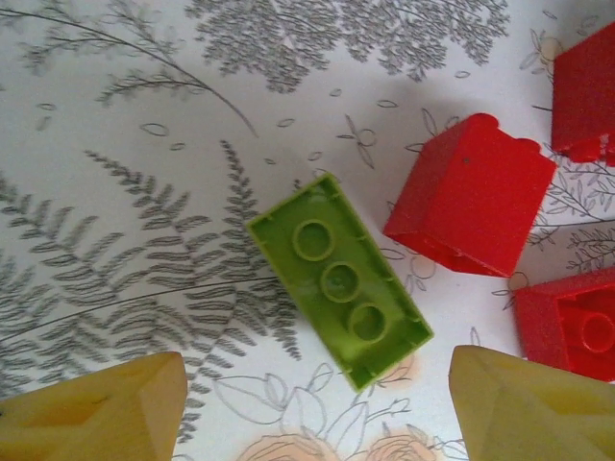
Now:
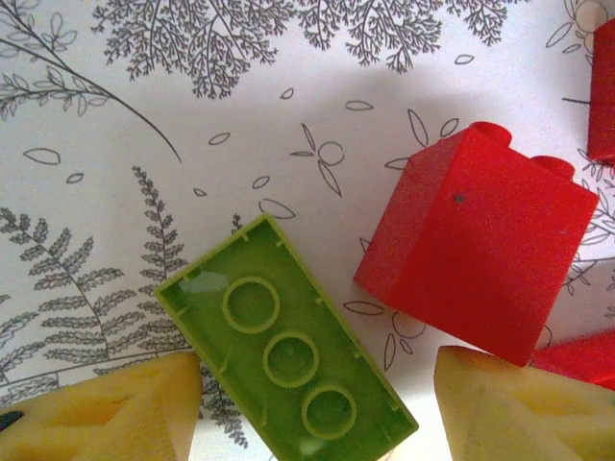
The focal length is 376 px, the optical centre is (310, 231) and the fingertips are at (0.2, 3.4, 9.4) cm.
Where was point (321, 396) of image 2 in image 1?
[362, 310]
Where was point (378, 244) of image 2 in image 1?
[401, 204]
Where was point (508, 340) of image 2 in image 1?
[497, 262]
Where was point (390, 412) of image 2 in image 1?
[413, 324]
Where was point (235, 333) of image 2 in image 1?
[301, 261]
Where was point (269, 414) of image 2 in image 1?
[325, 323]
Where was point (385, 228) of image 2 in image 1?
[408, 191]
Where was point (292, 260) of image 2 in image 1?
[345, 208]
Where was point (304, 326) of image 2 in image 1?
[351, 257]
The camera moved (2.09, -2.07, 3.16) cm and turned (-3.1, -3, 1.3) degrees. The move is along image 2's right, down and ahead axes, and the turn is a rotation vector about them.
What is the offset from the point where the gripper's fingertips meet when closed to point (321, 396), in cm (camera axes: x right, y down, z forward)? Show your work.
In image 1: (362, 310)
Lens distortion: small
Corrected for the turn = (362, 310) rotated by (3.1, 3, -1.3) degrees = (383, 288)
Shift in y = 288 − 396 = -108 px
Pixels from centre = 288 − 231 = 57 px
Depth = (focal length × move down − pixels from centre × move ahead) / shift = (376 × (-2.07) − 57 × 3.16) / (-108) = (-778.32 − 180.12) / (-108) = -958.44 / (-108) = 8.9 cm
Right of the camera = (x − centre x) × depth / focal length = (321 − 310) × 8.9 / 376 = 0.3 cm
Down from the camera = (y − centre y) × depth / focal length = (396 − 231) × 8.9 / 376 = 3.9 cm
Offset = (right, down, depth) − fingertips = (0.3, 3.9, 8.9) − (0.2, 3.4, 9.4) = (0.1, 0.5, -0.5) cm
Between the fingers? yes
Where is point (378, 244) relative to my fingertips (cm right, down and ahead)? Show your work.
In image 1: (401, 204)
Lens distortion: small
Corrected for the turn = (401, 204) rotated by (3.1, 3, -1.3) degrees = (422, 181)
Shift in y = 181 − 244 = -63 px
Pixels from centre = 181 − 231 = -50 px
Depth = (focal length × move down − pixels from centre × move ahead) / shift = (376 × (-2.07) − (-50) × 3.16) / (-63) = (-778.32 − (-158)) / (-63) = -620.32 / (-63) = 9.8 cm
Right of the camera = (x − centre x) × depth / focal length = (378 − 310) × 9.8 / 376 = 1.8 cm
Down from the camera = (y − centre y) × depth / focal length = (244 − 231) × 9.8 / 376 = 0.3 cm
Offset = (right, down, depth) − fingertips = (1.8, 0.3, 9.8) − (0.2, 3.4, 9.4) = (1.6, -3.1, 0.4) cm
Between the fingers? no
